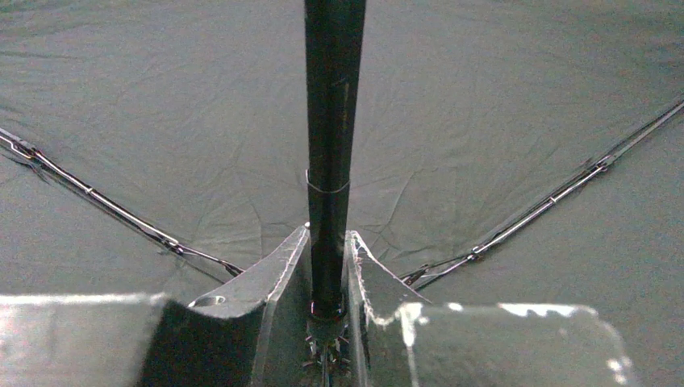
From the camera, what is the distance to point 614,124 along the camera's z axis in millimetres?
321

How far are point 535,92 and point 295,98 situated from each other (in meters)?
0.230

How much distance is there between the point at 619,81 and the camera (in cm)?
32.4

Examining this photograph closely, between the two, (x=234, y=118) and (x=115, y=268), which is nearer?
(x=115, y=268)

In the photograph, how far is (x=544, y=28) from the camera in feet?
1.110

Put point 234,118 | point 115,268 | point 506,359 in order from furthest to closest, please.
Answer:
point 234,118, point 115,268, point 506,359

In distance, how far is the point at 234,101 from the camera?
0.307 m

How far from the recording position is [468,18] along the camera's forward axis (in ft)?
1.175

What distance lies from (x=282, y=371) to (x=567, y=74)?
1.246 feet

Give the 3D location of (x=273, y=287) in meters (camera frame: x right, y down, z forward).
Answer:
(-0.016, 0.021, 0.083)

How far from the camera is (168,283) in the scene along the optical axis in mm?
244

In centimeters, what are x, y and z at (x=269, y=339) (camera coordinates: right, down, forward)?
(-1.3, 2.6, 6.5)

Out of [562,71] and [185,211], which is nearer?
[185,211]

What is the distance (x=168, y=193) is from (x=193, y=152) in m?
0.040

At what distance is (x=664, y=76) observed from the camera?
318 mm

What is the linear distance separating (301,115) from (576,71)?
0.879ft

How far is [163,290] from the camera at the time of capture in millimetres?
244
